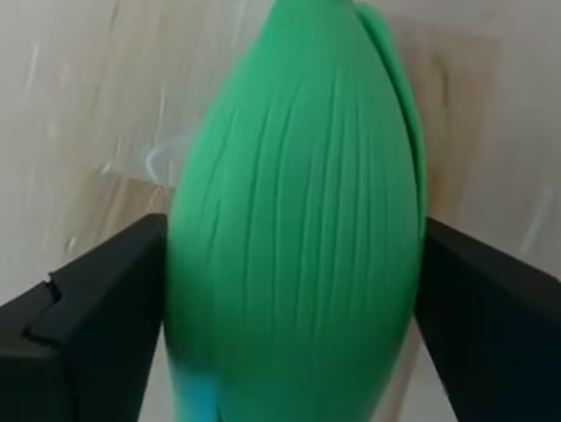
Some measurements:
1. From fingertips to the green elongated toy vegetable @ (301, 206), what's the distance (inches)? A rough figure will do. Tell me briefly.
Measured at the fingertips, my distance to the green elongated toy vegetable @ (301, 206) is 1 inch.
